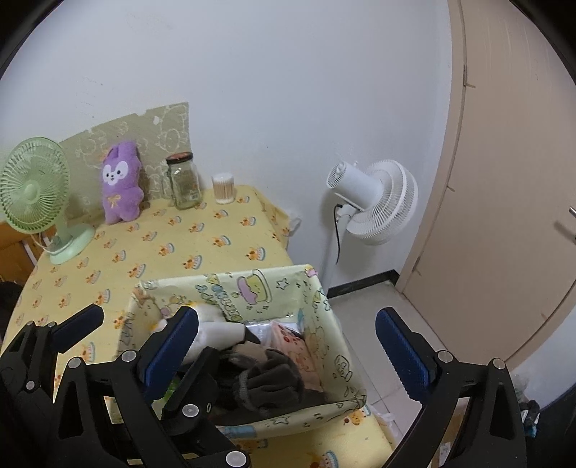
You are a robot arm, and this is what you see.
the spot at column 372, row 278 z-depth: 125.3cm
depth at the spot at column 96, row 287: 30.3cm
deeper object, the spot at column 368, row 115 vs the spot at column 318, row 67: The spot at column 368, row 115
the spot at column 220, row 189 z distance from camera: 54.3cm
